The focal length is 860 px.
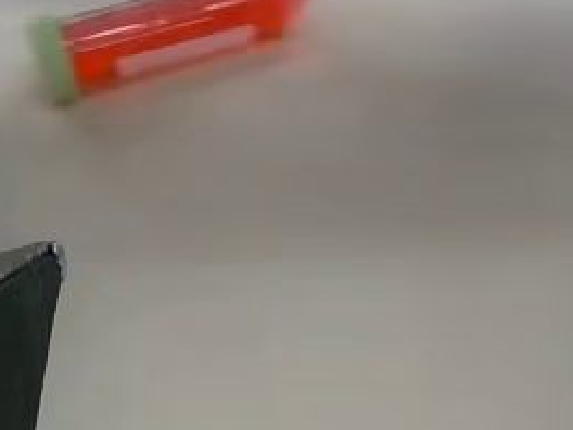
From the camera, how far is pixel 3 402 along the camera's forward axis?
80 mm

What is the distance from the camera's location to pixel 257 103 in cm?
33.5

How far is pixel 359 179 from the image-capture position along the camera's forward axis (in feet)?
0.981

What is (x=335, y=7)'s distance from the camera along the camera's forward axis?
1.234 ft

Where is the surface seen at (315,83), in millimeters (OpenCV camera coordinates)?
(12, -52, 340)

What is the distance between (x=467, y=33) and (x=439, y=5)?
0.024 meters

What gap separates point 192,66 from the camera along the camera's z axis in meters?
0.355

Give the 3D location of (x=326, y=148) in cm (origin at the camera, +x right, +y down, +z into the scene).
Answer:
(1.5, -2.4, 31.3)

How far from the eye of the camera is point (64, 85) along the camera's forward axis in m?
0.337

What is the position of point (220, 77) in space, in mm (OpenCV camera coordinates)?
(-27, -56, 349)

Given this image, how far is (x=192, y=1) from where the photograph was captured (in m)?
0.339

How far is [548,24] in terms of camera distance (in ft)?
1.158

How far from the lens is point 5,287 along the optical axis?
0.082 metres
